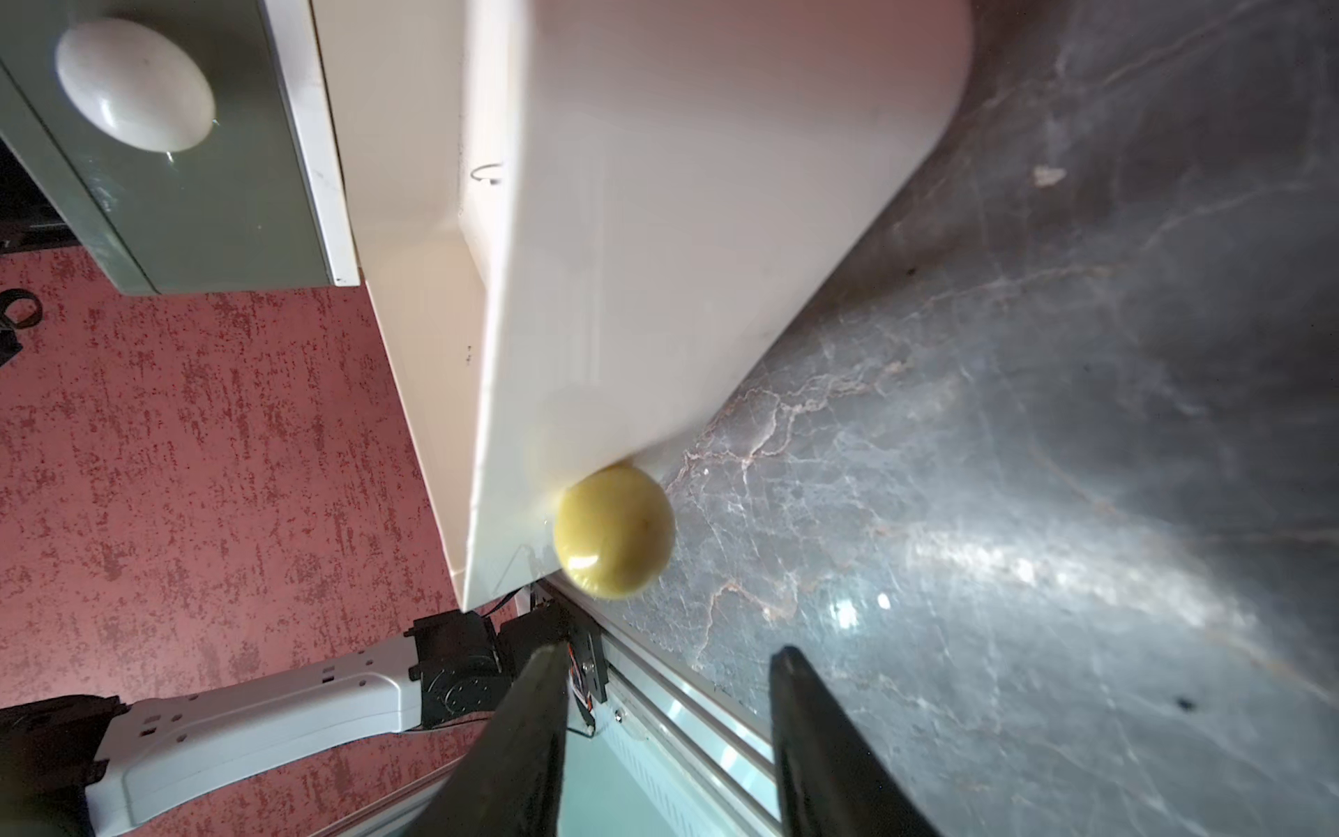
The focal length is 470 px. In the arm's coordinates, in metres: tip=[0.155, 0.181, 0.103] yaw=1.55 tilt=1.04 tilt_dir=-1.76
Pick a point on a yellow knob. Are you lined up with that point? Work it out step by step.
Yellow knob: at (616, 515)
Going straight down, the gripper lands at: (940, 534)
Offset right in the image ≈ -0.019 m
Offset up in the image ≈ 0.025 m
Image right, in the arm's axes = (cos(yaw), sin(yaw)) = (cos(1.55), sin(1.55)) = (0.021, 1.000)
Image up, in the arm's axes = (-sin(yaw), cos(yaw)) = (-1.000, 0.021)
Move = offset right * image right + offset up * image up = -0.019 * (0.021, 1.000) + 0.025 * (-1.000, 0.021) = (-0.025, -0.018) m
Target = tip + move = (0.155, 0.181) + (-0.025, -0.018) = (0.130, 0.163) m
Distance to move = sqrt((-0.025)^2 + (-0.018)^2) = 0.031 m
Lined up (within 0.02 m)? 0.031 >= 0.02, so no
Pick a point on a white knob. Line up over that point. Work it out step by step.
White knob: at (132, 82)
Going straight down, the gripper lands at: (940, 534)
Offset right in the image ≈ -0.123 m
Offset up in the image ≈ 0.113 m
Image right, in the arm's axes = (cos(yaw), sin(yaw)) = (cos(1.55), sin(1.55)) = (0.021, 1.000)
Image up, in the arm's axes = (-sin(yaw), cos(yaw)) = (-1.000, 0.021)
Move = offset right * image right + offset up * image up = -0.123 * (0.021, 1.000) + 0.113 * (-1.000, 0.021) = (-0.116, -0.121) m
Target = tip + move = (0.155, 0.181) + (-0.116, -0.121) = (0.039, 0.060) m
Distance to move = sqrt((-0.116)^2 + (-0.121)^2) = 0.168 m
Lined up before moving (within 0.02 m)? 0.168 >= 0.02, so no
